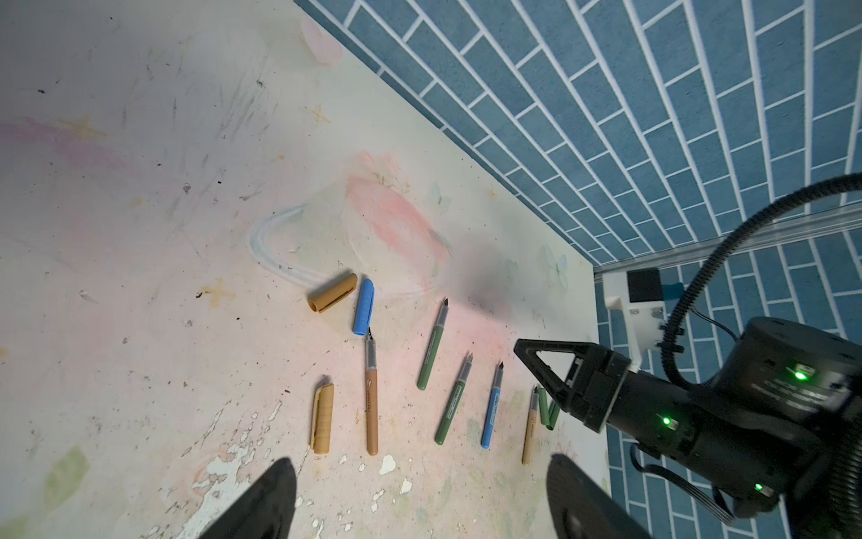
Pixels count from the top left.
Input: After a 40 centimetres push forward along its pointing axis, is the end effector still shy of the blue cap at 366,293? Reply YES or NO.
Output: NO
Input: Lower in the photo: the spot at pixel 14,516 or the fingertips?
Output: The spot at pixel 14,516
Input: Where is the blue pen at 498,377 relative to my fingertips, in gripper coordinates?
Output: Right 118 millimetres / down 233 millimetres / forward 292 millimetres
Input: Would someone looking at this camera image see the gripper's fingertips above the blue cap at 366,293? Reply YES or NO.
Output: NO
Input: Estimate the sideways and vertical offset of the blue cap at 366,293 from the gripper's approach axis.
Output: Left 60 millimetres / down 65 millimetres
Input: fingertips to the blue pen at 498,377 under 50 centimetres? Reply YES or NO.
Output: YES
